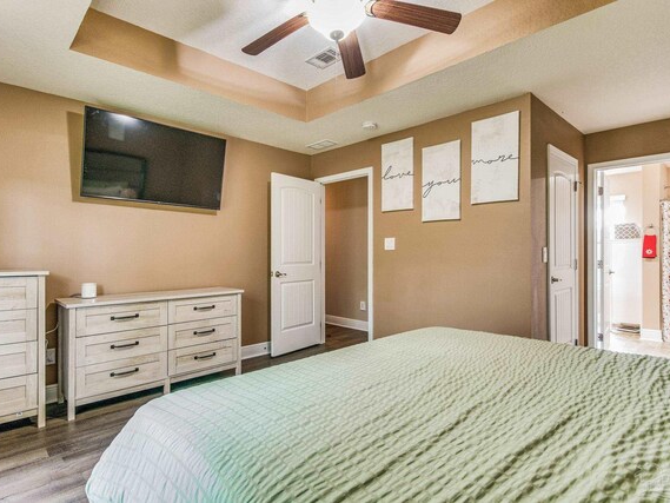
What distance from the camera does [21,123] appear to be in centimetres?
257

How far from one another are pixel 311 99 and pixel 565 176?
2.41 m

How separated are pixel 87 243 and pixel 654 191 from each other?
6309mm

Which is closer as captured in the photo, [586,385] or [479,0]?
[586,385]

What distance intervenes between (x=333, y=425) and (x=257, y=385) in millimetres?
382

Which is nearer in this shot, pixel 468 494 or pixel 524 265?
pixel 468 494

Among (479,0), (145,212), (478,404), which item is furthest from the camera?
(145,212)

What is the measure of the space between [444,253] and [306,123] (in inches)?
68.1

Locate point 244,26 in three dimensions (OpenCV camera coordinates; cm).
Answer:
(-59, -144, 233)

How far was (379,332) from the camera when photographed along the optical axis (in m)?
3.83

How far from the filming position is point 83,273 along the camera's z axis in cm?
282

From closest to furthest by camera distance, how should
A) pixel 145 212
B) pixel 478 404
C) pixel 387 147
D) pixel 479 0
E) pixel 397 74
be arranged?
pixel 478 404 < pixel 479 0 < pixel 397 74 < pixel 145 212 < pixel 387 147

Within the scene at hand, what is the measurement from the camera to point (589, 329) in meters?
3.82

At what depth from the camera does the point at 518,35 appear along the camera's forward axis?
2.10 meters

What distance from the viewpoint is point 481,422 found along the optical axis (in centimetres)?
96

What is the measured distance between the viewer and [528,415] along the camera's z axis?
100 cm

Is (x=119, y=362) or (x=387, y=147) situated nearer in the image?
(x=119, y=362)

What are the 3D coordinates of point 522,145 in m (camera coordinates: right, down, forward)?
(1.42, -0.81, 2.83)

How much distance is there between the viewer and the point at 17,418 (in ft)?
7.17

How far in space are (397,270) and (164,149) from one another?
243 cm

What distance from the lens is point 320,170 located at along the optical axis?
4.45 metres

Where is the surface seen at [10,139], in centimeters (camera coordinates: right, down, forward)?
(-230, -79, 252)

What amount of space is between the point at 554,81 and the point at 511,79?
33cm
